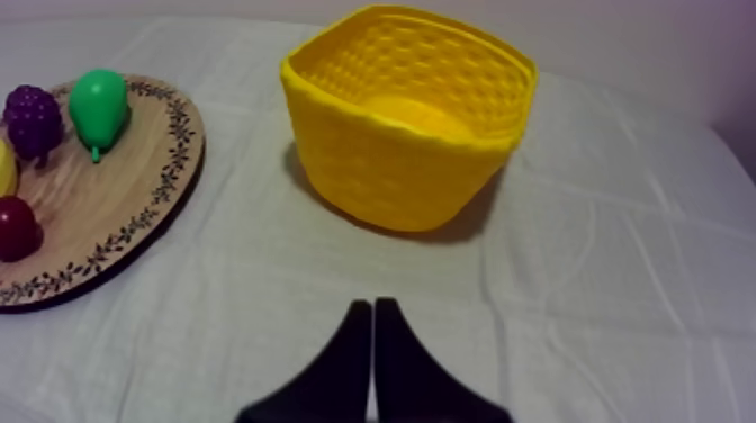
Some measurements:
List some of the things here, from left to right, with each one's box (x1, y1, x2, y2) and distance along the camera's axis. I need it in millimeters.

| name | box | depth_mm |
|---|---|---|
| round wooden board | [0, 75, 205, 313] | 291 |
| purple toy grapes | [3, 86, 63, 166] | 303 |
| green toy pear | [69, 70, 130, 163] | 321 |
| yellow basket | [281, 6, 538, 231] | 453 |

